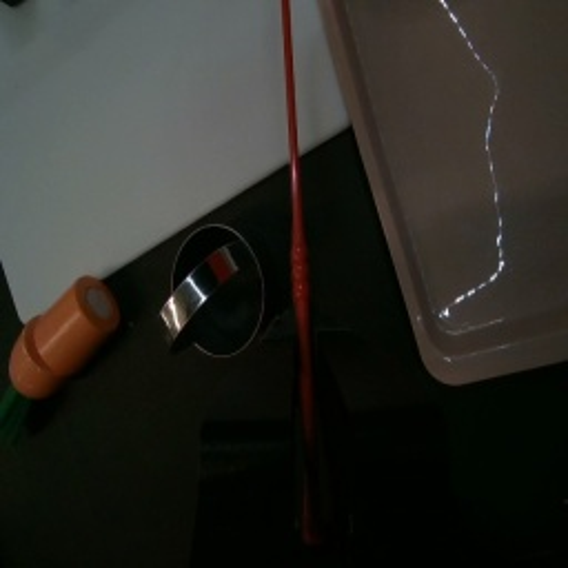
Prompt: Camera distance of the spot at x=318, y=218 in millimetres? Answer in JSON.
Response: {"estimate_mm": 202}

Prompt: Please report the distance between the lens and the orange toy @ x=67, y=329. Measure in millimetres. Answer in JSON.
Response: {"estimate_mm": 212}

Prompt: Compute the depth of the spot at x=376, y=27 in camera coordinates. Measure in millimetres. Answer in JSON.
Response: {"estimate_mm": 187}

Prompt: What is the distance between the camera and the spot at x=544, y=145 in millimetres? Answer in JSON.
Response: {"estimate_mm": 173}

Prompt: Range to the spot at x=285, y=183 in millimetres? Answer in JSON.
Response: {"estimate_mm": 204}

Prompt: What distance separates the spot at x=103, y=518 from the camera in millimetres? Answer in JSON.
Response: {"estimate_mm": 254}

Prompt: Depth of the pink tray @ x=455, y=178 from the viewer in millimetres? Answer in JSON.
Response: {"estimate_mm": 184}

